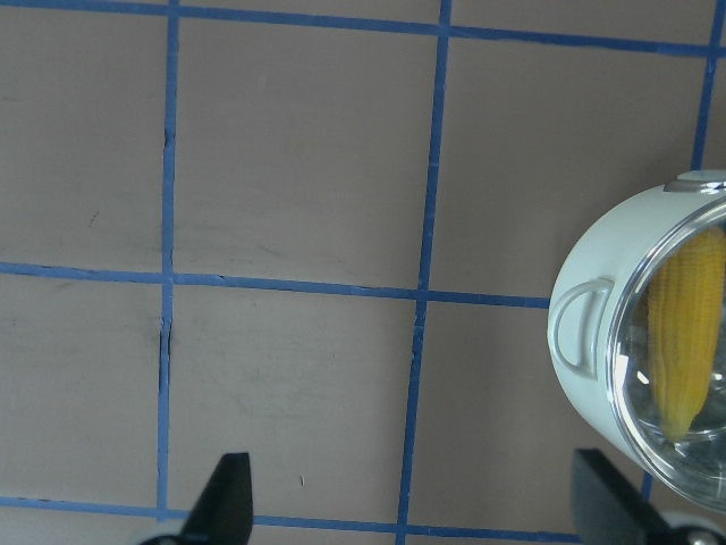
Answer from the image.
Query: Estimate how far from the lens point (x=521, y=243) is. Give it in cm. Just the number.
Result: 48.9
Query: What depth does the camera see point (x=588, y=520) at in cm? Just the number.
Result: 13.5
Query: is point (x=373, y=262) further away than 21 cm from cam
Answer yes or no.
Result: yes
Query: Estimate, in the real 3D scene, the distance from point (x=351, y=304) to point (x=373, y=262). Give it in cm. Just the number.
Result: 4.5
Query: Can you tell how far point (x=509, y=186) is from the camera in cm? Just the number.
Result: 48.3
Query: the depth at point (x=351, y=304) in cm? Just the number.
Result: 49.7
